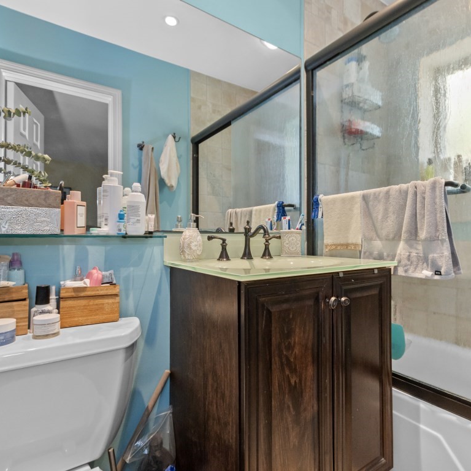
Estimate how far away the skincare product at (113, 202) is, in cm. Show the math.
Edge pixels: (112, 170), (112, 234)
Physical size ~ 20.8 cm
Size in pixels = 234 - 170 = 64 px
Focal length ~ 290 px
Depth = focal length * physical size / size in pixels = 290 * 20.8 / 64 = 94.2 cm
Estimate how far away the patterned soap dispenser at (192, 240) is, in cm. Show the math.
Edge pixels: (191, 213), (191, 260)
Physical size ~ 18.2 cm
Size in pixels = 260 - 213 = 47 px
Depth = focal length * physical size / size in pixels = 290 * 18.2 / 47 = 112.3 cm
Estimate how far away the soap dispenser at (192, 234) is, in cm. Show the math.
Edge pixels: (191, 213), (190, 260)
Physical size ~ 18.1 cm
Size in pixels = sqrt((191 - 190)**2 + (260 - 213)**2) = 47 px
Depth = focal length * physical size / size in pixels = 290 * 18.1 / 47 = 111.7 cm
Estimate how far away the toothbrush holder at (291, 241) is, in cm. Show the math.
Edge pixels: (291, 229), (291, 256)
Physical size ~ 12.1 cm
Size in pixels = 256 - 229 = 27 px
Depth = focal length * physical size / size in pixels = 290 * 12.1 / 27 = 130.0 cm
